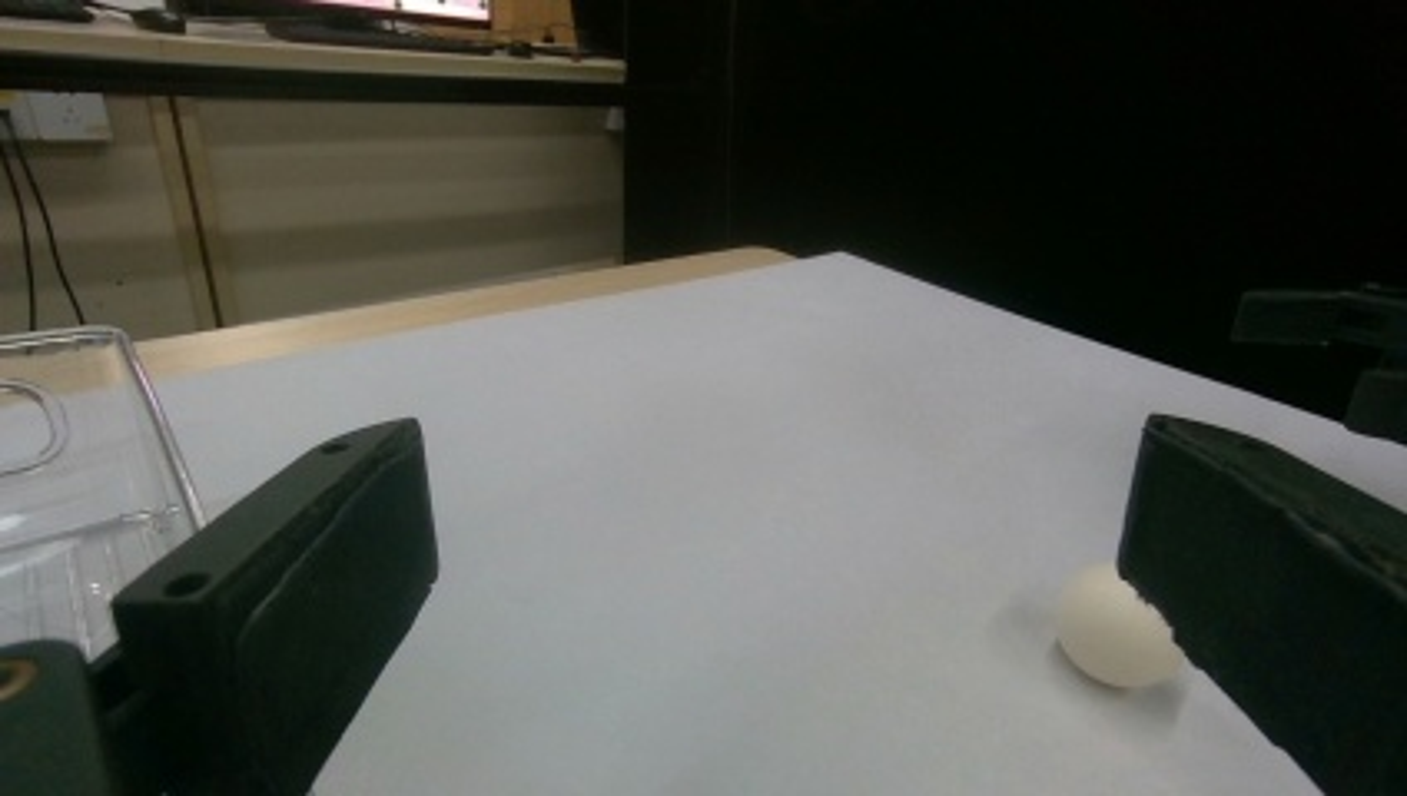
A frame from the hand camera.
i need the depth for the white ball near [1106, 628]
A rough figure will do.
236 millimeters.
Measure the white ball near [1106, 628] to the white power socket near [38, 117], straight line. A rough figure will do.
1481 millimeters.
